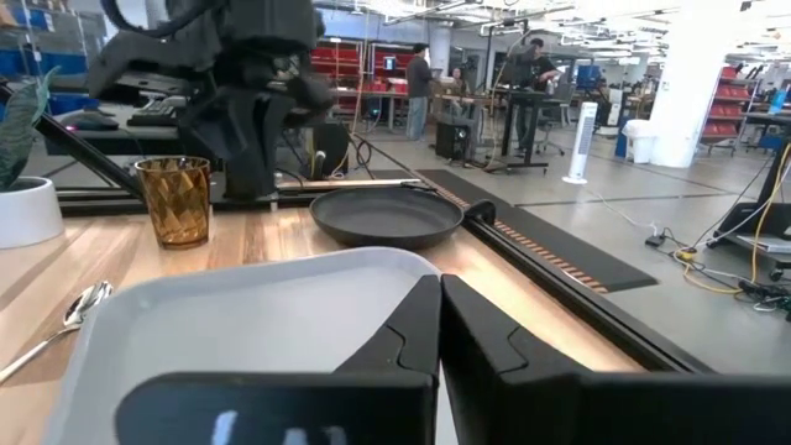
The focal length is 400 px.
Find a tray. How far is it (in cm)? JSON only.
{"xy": [278, 317], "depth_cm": 41.3}
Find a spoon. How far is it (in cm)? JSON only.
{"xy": [83, 302], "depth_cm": 40.7}
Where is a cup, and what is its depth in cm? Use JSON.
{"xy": [174, 177], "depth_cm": 50.5}
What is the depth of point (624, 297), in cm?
217.1
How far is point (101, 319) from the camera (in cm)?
36.5
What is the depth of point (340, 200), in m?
0.749
